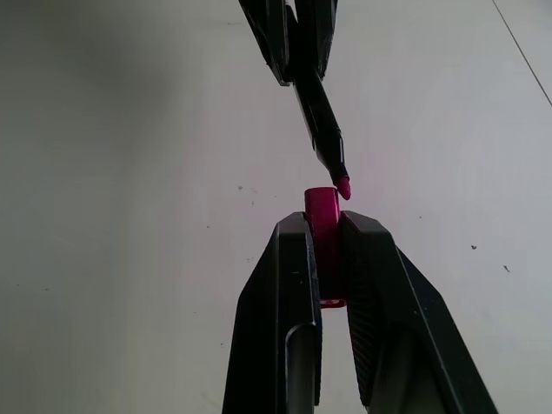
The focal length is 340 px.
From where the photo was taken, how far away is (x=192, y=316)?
0.136 m

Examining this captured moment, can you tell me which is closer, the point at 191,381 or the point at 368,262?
the point at 368,262

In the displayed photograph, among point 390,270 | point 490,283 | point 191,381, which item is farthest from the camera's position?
point 490,283

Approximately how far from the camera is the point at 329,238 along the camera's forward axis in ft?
0.296

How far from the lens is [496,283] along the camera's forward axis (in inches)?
6.94

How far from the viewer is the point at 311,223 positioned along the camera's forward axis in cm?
9.4

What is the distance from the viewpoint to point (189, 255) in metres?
0.150

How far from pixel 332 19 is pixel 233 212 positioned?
0.300 feet

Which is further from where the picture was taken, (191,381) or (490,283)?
(490,283)

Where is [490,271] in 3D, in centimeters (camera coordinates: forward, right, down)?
(17.9, 11.2, 3.4)

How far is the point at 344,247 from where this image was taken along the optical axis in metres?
0.088

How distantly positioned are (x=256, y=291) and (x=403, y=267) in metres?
0.030

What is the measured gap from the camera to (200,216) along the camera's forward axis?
0.160 metres

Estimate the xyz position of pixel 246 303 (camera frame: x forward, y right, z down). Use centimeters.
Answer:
(6.6, -0.6, 1.9)

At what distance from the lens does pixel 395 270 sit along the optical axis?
0.223 feet

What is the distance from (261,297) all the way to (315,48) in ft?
0.305

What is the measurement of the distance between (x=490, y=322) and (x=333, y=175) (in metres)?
0.125

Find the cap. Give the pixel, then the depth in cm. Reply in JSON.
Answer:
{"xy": [322, 217], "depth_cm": 9.4}
